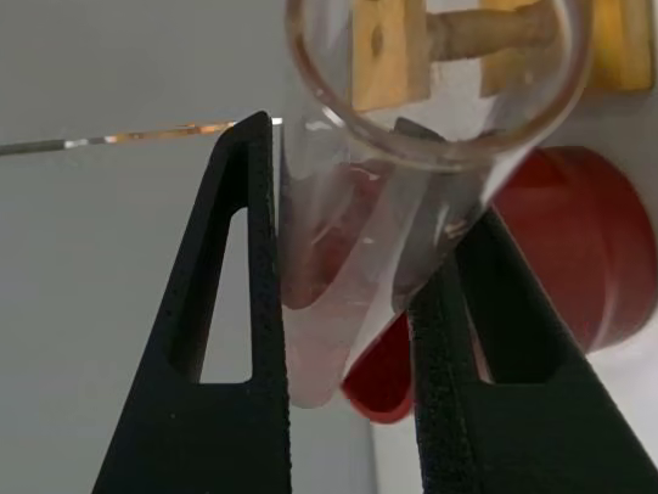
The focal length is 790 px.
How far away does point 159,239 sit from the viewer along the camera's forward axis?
1.351ft

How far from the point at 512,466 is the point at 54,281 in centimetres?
35.2

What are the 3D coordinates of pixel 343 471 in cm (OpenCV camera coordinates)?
(0.7, 13.1, 47.9)

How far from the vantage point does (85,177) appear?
0.391 meters

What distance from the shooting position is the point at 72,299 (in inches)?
15.63

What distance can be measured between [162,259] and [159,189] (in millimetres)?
37

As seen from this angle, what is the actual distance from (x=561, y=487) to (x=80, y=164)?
0.353 meters

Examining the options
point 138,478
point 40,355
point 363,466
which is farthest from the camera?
point 363,466

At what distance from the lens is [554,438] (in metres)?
0.079

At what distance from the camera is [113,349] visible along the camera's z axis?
40.9 cm

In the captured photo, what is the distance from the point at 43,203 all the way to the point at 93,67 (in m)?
0.073

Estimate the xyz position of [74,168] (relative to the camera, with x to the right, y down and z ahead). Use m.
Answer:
(-0.129, -0.040, 0.388)

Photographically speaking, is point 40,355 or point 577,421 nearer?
point 577,421

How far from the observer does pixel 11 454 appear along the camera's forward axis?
0.395 meters

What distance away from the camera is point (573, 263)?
0.787 ft

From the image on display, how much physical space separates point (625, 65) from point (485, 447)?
194 millimetres

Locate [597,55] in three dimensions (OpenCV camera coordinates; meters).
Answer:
(0.083, -0.060, 0.247)

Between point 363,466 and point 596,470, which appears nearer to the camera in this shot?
point 596,470

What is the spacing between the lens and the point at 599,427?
0.080 m

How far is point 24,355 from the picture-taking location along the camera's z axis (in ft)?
1.282

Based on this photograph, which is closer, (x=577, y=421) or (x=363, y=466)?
(x=577, y=421)

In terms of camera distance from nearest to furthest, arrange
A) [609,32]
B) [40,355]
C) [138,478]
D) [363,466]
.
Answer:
[138,478] < [609,32] < [40,355] < [363,466]

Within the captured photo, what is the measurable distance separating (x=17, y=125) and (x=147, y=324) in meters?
0.123
